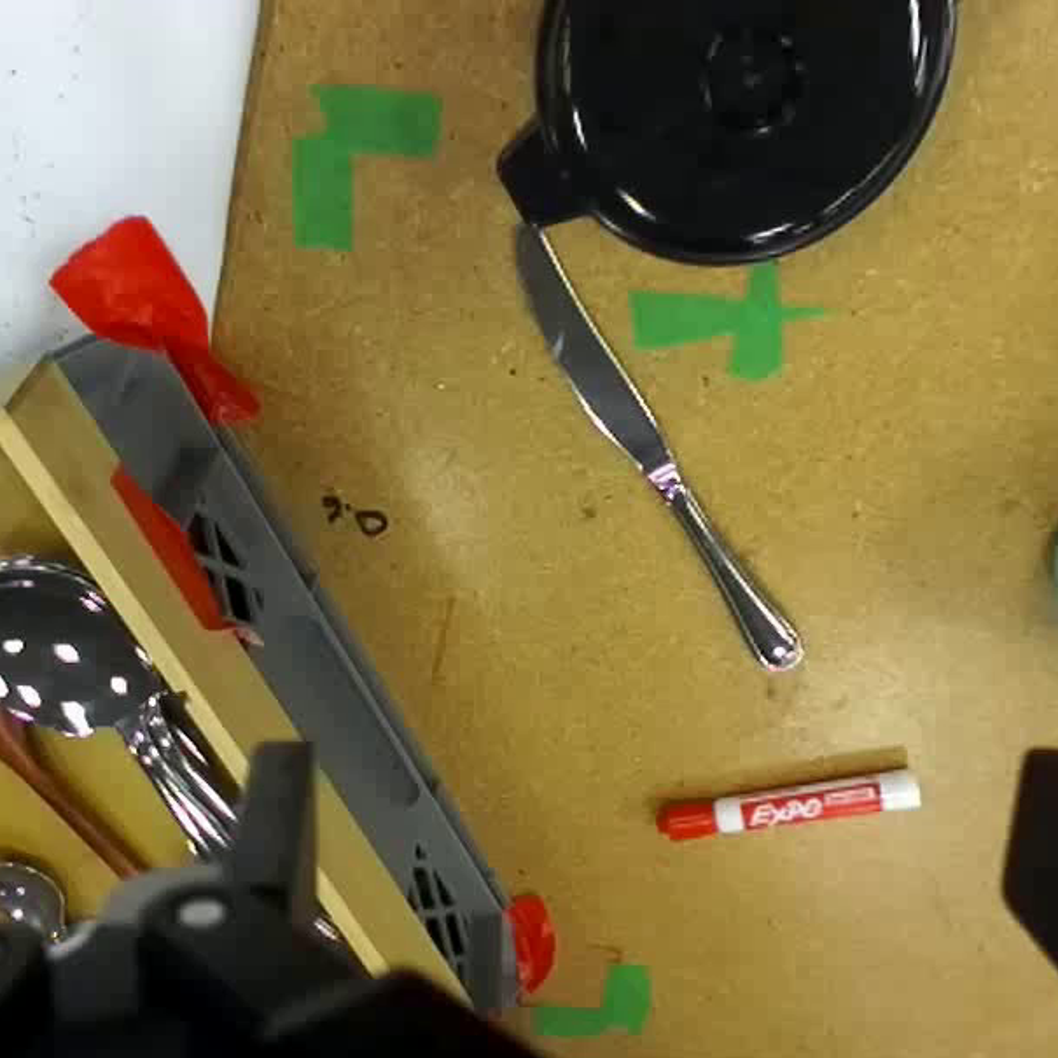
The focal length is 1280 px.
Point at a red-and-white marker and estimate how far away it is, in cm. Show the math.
Pixel: (878, 793)
Opposite edges: (658, 823), (918, 788)
Size in pixels = sqrt((918 - 658)**2 + (823 - 788)**2) = 262 px
Actual size ~ 12.6 cm
Distance from the camera = focal length * actual size / size in pixels = 1280 * 12.6 / 262 = 61.6 cm
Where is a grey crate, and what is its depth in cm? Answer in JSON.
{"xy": [187, 460], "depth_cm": 52.2}
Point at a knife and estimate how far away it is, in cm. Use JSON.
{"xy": [607, 396], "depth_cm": 53.1}
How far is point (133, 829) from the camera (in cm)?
52.4
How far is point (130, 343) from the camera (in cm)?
52.3
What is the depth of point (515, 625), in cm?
60.2
